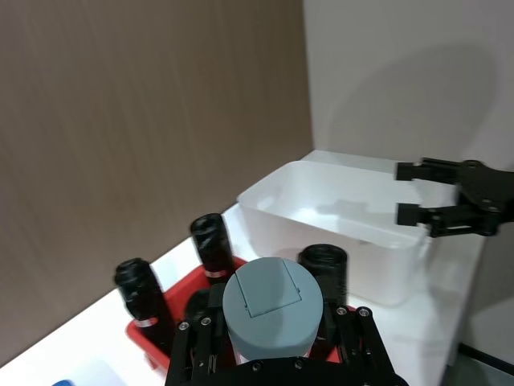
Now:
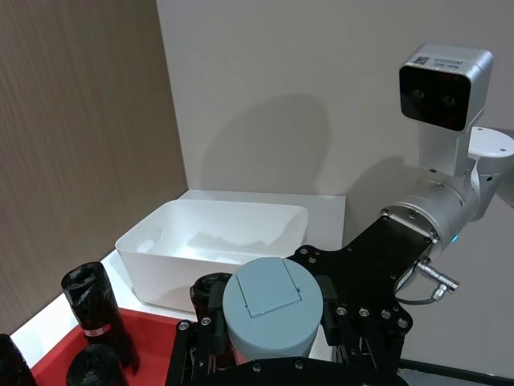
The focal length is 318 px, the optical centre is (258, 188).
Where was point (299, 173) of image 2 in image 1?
[444, 142]
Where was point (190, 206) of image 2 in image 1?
[313, 168]
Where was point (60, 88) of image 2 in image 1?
[202, 47]
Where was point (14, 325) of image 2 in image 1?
[156, 254]
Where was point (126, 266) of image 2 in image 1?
[246, 220]
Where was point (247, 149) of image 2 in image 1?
[382, 110]
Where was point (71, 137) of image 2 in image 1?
[209, 94]
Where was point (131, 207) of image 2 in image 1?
[257, 163]
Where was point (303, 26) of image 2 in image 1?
out of view
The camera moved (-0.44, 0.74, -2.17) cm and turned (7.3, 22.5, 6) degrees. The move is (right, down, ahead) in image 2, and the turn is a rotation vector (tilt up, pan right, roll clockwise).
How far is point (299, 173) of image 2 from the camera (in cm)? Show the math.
Same point in image 1: (444, 142)
Lens distortion: small
Without the rotation = (444, 142) rotated by (-7.3, -22.5, -6) degrees = (298, 176)
Disparity in y = 176 − 173 = 3 px, too small to triangulate
Depth ≈ 90.8 cm
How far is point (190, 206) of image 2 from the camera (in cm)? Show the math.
Same point in image 1: (313, 168)
Lens distortion: small
Without the rotation = (313, 168) rotated by (-7.3, -22.5, -6) degrees = (186, 210)
Disparity in x = 186 − 190 = -4 px, too small to triangulate
Depth ≈ 65.5 cm
